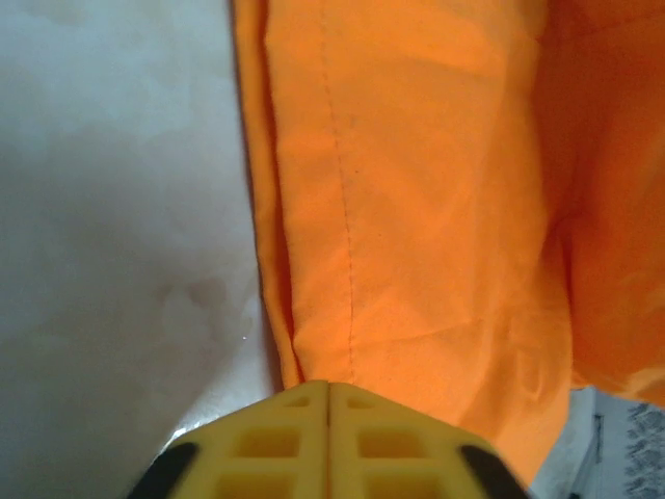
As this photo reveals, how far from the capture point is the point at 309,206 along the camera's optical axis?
10.8 cm

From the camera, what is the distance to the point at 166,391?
0.289 ft

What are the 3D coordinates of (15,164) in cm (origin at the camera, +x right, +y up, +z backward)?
(-5.1, 1.4, -6.6)

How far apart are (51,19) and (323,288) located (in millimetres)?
80

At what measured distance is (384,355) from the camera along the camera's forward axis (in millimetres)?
133

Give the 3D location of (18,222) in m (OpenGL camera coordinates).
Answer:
(-0.051, 0.005, -0.067)

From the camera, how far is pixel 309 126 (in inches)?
4.24

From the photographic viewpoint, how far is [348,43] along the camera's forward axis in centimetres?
11.8

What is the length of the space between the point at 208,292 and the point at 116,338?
2.2 centimetres

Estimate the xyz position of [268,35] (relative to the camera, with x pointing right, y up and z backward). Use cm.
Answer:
(-1.4, 5.3, -9.8)

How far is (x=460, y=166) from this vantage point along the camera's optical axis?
6.51 inches

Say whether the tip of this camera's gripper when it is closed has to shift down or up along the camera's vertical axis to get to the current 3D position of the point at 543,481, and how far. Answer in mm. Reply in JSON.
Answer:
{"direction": "down", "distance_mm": 173}

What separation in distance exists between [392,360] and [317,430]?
7.1 centimetres

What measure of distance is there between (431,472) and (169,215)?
6.9 centimetres

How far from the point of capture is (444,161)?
15.5 centimetres

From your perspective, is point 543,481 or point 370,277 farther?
point 543,481

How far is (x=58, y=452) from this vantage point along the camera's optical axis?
2.86 inches

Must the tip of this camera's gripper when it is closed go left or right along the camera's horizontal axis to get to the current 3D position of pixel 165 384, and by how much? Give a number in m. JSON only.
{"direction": "left", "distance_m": 0.035}

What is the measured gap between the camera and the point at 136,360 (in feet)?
0.271

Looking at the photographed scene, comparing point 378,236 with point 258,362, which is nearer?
point 258,362

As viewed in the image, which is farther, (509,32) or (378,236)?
(509,32)

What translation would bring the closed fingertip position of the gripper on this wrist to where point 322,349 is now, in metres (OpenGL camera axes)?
(-0.002, 0.007, -0.020)

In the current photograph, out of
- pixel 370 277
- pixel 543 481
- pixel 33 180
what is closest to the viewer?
pixel 33 180

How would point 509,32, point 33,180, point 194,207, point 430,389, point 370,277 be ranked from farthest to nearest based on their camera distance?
point 509,32
point 430,389
point 370,277
point 194,207
point 33,180

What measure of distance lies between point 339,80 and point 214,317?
73 millimetres

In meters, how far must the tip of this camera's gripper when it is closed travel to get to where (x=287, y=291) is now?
0.030
